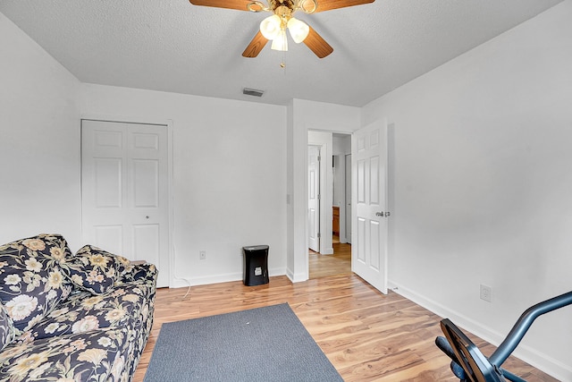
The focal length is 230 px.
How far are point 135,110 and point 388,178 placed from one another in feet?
10.6

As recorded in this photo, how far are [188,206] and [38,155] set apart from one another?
1.44 metres

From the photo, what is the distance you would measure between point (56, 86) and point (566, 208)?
430 centimetres

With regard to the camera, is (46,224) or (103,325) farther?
(46,224)

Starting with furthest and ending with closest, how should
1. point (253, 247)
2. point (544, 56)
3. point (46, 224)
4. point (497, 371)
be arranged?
point (253, 247), point (46, 224), point (544, 56), point (497, 371)

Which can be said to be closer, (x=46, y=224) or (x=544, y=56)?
(x=544, y=56)

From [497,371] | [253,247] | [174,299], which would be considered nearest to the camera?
[497,371]

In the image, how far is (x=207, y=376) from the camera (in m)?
1.58

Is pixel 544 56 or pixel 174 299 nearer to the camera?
pixel 544 56

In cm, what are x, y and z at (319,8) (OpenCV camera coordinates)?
(19, -102, 132)

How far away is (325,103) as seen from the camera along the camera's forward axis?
131 inches

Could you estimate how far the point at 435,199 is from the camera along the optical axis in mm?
2396

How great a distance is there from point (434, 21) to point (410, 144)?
1239 mm

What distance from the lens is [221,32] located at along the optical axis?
184 centimetres

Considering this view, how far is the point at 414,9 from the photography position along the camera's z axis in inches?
62.9

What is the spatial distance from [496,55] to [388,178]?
1.49 metres

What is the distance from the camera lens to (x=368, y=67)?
7.77 ft

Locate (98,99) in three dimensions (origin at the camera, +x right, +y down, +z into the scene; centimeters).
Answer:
(-219, -107, 275)

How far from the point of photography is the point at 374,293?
282 cm

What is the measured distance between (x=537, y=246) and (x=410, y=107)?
172 cm

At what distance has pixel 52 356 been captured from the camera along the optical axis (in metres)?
1.04

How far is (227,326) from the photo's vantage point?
2150 mm

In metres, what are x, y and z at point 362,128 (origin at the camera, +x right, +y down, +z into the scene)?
(1.04, -0.85, 3.19)
